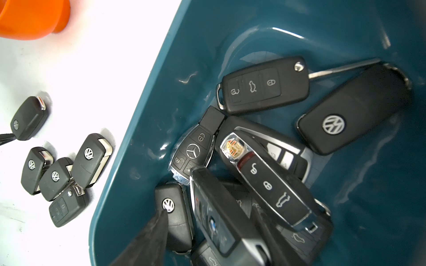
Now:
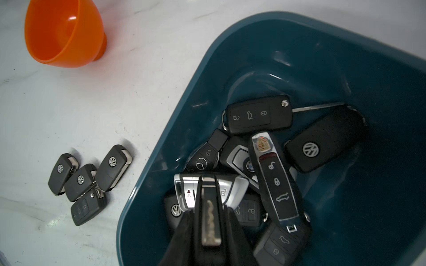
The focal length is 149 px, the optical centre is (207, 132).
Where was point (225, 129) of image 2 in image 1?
[221, 107]
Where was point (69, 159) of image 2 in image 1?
[41, 153]
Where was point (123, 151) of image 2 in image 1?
[100, 140]
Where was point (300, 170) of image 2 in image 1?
[318, 152]
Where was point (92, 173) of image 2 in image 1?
[68, 168]
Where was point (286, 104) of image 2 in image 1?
[301, 68]
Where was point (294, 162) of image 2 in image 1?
[310, 142]
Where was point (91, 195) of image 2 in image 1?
[69, 193]
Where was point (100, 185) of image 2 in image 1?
[78, 182]
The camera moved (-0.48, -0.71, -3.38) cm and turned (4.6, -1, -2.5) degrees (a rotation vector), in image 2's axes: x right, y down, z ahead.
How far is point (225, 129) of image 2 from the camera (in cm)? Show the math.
Same point in image 1: (221, 107)
Lens distortion: small
Without the rotation = (221, 107) rotated by (-4.6, 1, 2.5) degrees = (224, 120)
Disparity in y = 120 − 129 = -9 px, too small to triangulate
Depth by eye ≈ 16.6 cm
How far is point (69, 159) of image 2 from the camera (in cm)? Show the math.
Same point in image 1: (41, 153)
Lens distortion: small
Without the rotation = (41, 153) rotated by (-4.6, 1, 2.5) degrees = (44, 158)
Disparity in x = 44 − 69 = -25 px
Pixels from centre = 44 − 207 = -163 px
Depth = (focal length × move right − pixels from centre × move ahead) / disparity = (149 × (-0.48) − (-163) × (-3.38)) / (-25) = (-71.52 − 550.94) / (-25) = -622.46 / (-25) = 24.9 cm
